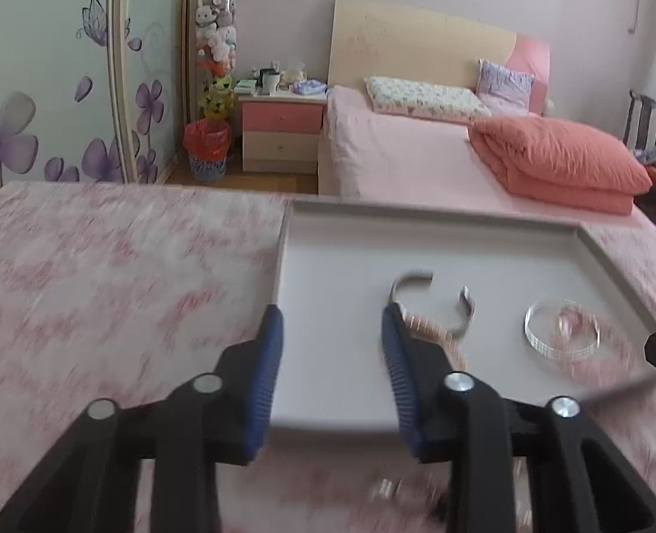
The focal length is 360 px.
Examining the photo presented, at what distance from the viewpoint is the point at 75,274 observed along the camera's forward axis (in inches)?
10.13

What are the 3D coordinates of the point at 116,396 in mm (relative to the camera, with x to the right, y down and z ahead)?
(-130, 84, 187)

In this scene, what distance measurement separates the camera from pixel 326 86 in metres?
1.927

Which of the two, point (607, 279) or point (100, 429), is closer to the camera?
point (100, 429)

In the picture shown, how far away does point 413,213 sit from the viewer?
0.332 metres

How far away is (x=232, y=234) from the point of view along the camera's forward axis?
328mm

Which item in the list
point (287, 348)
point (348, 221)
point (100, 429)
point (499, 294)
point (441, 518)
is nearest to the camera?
point (100, 429)

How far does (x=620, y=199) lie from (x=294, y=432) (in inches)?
60.85

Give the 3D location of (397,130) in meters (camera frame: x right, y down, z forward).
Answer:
(0.308, -0.593, 1.491)

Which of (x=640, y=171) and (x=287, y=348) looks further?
(x=640, y=171)

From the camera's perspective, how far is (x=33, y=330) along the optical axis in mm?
205

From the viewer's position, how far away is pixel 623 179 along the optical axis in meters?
1.029

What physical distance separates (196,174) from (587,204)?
1917 mm

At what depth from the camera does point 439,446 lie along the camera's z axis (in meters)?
0.063

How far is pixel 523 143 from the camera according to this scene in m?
1.061

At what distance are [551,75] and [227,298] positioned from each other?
2745 mm

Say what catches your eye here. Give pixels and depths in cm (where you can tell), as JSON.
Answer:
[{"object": "clear bangle", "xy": [563, 329]}, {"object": "wardrobe doors", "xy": [40, 20]}, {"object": "silver open bangle", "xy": [432, 300]}, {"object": "cloth-covered table", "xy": [70, 303], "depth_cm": 23.4}, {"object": "bed", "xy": [423, 155], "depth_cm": 131.5}, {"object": "nightstand", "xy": [282, 132], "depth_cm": 185.6}]

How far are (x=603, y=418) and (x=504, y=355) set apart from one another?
0.328ft
